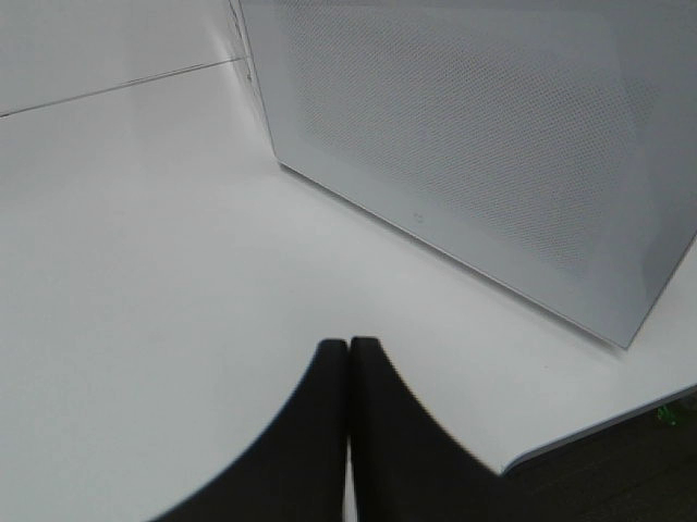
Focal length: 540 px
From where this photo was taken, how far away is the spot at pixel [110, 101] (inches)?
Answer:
25.6 in
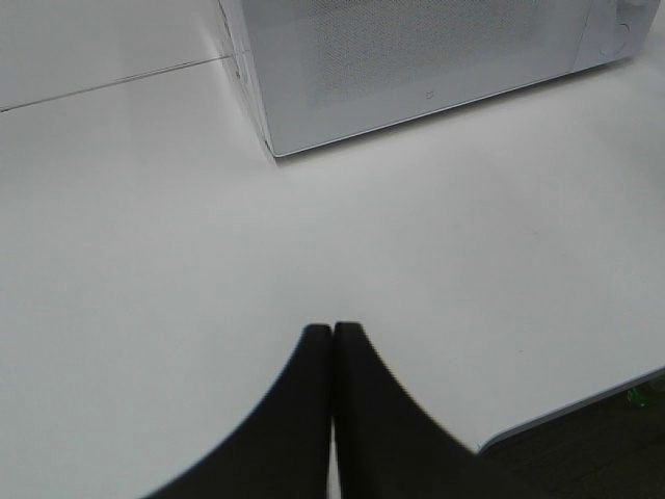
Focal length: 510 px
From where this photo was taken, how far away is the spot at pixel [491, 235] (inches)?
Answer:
17.9 in
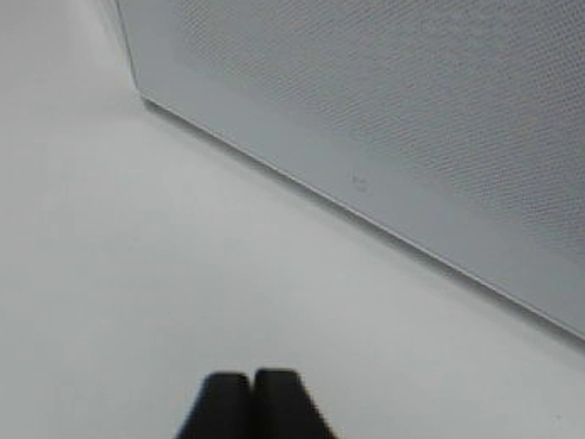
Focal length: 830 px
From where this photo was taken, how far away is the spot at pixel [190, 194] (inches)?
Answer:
19.3 in
